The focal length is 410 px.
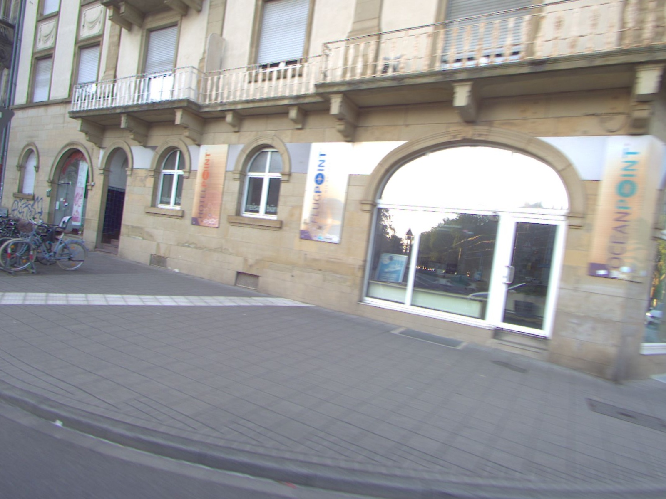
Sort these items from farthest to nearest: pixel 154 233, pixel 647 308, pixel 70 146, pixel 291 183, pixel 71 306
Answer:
pixel 70 146 → pixel 154 233 → pixel 291 183 → pixel 647 308 → pixel 71 306

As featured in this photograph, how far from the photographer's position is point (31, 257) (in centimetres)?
887

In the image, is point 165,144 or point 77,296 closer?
point 77,296

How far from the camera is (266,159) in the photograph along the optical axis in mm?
10818

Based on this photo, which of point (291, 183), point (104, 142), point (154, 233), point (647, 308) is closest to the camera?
point (647, 308)

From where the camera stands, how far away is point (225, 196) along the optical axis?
1113 centimetres

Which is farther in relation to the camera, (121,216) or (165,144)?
(121,216)

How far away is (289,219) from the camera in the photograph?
1000cm

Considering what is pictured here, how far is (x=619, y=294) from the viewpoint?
6672 millimetres

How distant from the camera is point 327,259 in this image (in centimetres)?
936

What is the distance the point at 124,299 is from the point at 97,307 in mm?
838

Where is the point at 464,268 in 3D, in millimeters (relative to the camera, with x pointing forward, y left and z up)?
(13284, -4192, -590)

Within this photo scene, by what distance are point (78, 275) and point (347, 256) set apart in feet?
20.6

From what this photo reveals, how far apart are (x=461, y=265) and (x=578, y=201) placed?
21.2 ft

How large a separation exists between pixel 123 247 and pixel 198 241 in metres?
3.53

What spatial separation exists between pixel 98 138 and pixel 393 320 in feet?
40.0

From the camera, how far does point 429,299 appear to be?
857cm

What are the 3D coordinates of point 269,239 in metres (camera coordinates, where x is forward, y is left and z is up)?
(10.27, 1.60, 0.24)

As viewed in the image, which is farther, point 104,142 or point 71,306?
point 104,142

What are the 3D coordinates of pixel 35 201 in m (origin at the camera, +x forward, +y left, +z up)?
(16.51, 12.25, 1.92)

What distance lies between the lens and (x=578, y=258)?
22.9 feet

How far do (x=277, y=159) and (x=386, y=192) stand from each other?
127 inches

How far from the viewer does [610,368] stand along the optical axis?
262 inches
